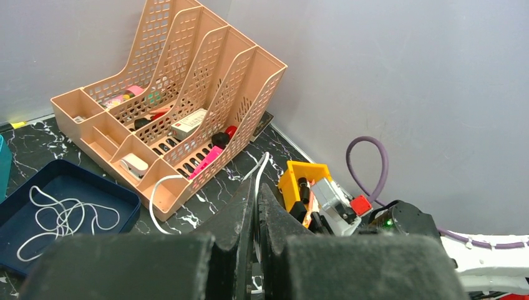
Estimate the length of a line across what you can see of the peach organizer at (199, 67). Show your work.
Physical size ≈ 41.2 cm
Opposite edges: (103, 168), (237, 30)
Size in the image = sqrt((237 - 103)^2 + (168 - 30)^2) = 192 px
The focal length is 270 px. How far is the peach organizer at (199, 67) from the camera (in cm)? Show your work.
Depth = focal length * physical size / size in the image = 270 * 41.2 / 192 = 57.9 cm
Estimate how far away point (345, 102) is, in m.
0.721
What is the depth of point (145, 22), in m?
0.605
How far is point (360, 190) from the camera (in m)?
0.808
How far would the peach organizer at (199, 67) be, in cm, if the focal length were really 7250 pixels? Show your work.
Depth = focal length * physical size / size in the image = 7250 * 41.2 / 192 = 1555.7 cm
